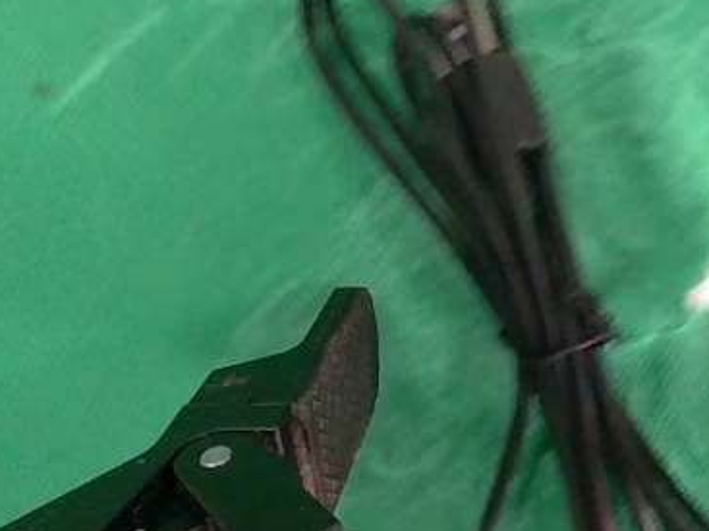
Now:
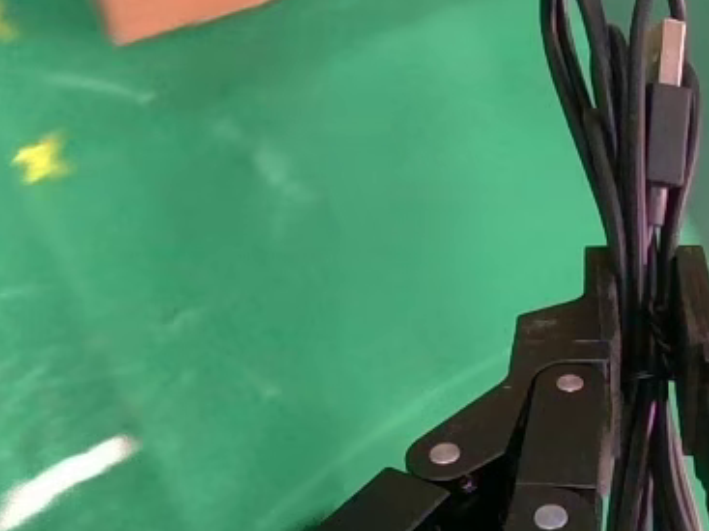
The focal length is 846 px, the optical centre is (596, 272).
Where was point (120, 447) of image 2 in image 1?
out of view
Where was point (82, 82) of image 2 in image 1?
out of view
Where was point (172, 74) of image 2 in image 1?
out of view
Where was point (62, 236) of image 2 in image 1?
out of view
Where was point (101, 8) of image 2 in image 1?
out of view
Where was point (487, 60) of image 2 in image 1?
out of view
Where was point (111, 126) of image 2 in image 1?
out of view
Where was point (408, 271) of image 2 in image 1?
out of view
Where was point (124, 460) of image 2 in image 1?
out of view
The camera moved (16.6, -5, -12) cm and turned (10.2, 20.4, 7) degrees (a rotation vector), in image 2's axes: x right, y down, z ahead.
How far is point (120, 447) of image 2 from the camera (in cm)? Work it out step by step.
In image 1: out of view, so can't triangulate
Depth by eye ~ 30.1 cm
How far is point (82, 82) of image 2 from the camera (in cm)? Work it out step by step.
In image 1: out of view, so can't triangulate
Depth by eye ~ 31.5 cm
